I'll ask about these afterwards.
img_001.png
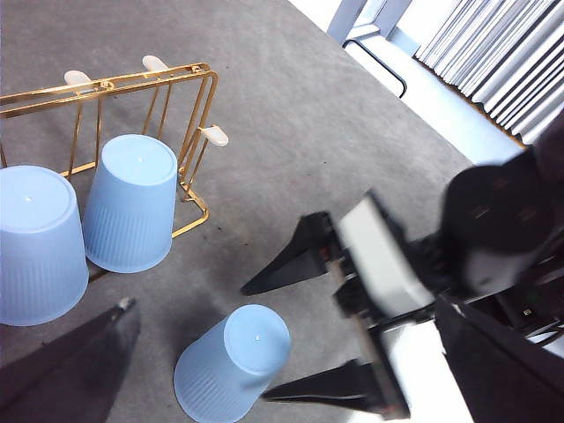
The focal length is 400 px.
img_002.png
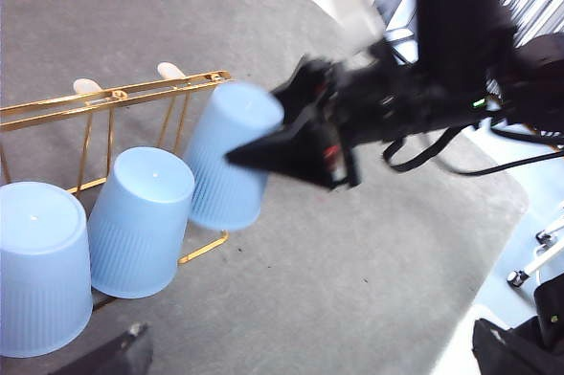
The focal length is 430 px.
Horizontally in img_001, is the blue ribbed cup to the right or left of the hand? left
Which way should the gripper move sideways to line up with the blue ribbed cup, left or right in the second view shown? left
